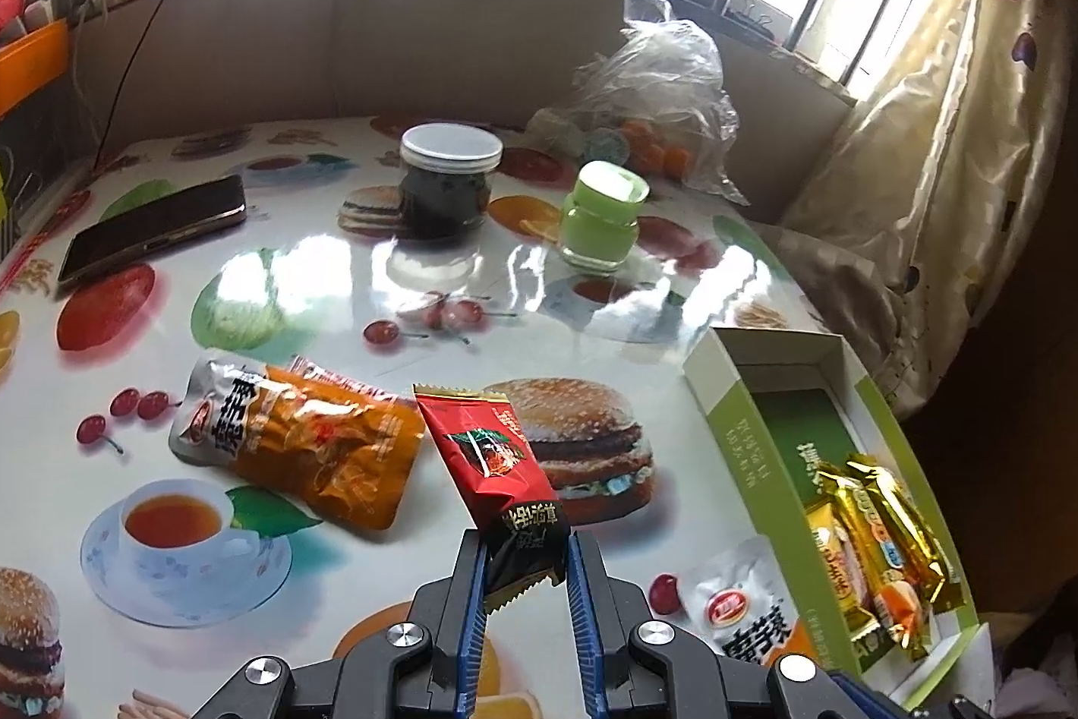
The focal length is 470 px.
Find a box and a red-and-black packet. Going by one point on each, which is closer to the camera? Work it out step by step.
Box: at (786, 401), depth: about 28.0 cm
Red-and-black packet: at (508, 493), depth: about 11.4 cm
Compare the depths: 11.4 < 28.0
Closer: red-and-black packet
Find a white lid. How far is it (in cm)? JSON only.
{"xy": [444, 147], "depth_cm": 26.5}
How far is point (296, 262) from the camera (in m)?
0.257
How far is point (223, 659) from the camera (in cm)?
13.4
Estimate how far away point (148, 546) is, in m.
0.147
